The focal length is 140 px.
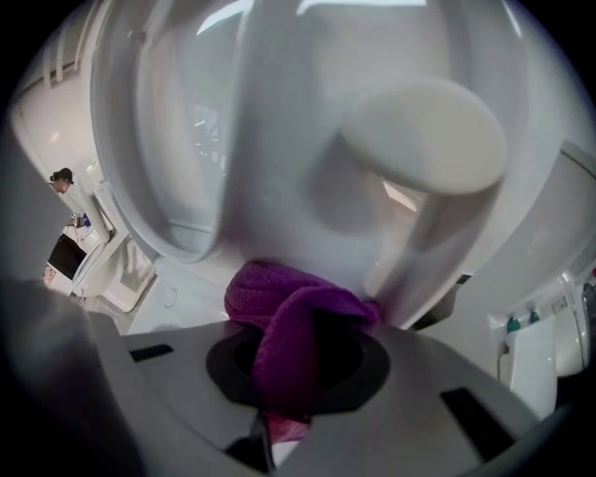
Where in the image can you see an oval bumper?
[423,135]

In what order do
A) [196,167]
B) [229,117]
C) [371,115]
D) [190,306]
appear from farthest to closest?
[190,306] > [196,167] > [229,117] > [371,115]

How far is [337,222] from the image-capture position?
0.124 m

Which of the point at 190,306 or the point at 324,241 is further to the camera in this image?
the point at 190,306

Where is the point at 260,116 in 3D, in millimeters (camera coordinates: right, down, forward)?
(-32, -96, 88)

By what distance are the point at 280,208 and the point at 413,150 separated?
0.384 feet

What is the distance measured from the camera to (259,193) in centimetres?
13.1

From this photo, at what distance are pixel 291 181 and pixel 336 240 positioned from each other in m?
0.070

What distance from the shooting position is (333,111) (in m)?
0.074

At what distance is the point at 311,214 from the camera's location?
0.419 ft

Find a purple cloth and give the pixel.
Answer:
(289, 322)

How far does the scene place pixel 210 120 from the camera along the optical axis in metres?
0.096

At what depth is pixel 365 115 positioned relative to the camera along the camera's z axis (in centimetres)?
7.0

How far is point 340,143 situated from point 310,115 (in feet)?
0.097

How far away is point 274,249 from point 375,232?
0.108 meters

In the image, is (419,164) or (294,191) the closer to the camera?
(419,164)

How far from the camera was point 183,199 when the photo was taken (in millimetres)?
162

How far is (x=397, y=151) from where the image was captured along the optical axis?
0.075 meters

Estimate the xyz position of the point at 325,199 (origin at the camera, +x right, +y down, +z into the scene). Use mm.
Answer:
(21, -33, 116)
